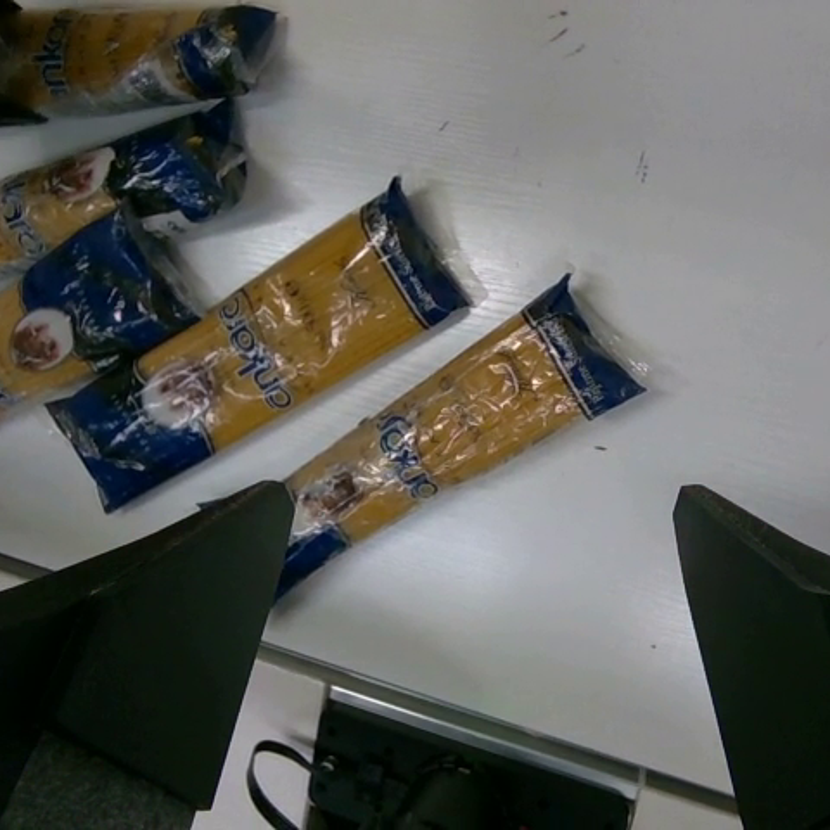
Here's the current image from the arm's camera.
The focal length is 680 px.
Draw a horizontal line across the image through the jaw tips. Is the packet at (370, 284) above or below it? above
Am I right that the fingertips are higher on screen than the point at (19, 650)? yes
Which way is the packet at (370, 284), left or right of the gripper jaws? left
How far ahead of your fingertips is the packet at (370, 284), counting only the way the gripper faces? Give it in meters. ~0.221 m
